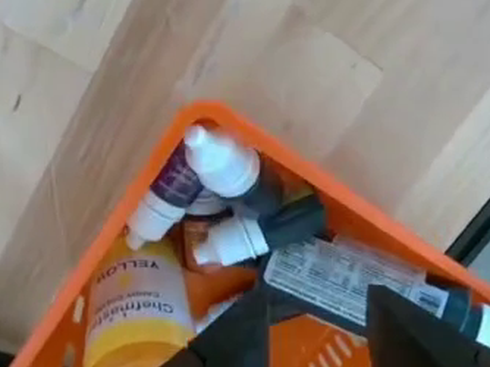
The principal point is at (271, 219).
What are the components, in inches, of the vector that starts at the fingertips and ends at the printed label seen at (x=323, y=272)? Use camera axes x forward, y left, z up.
(2.4, -0.3, 0.0)
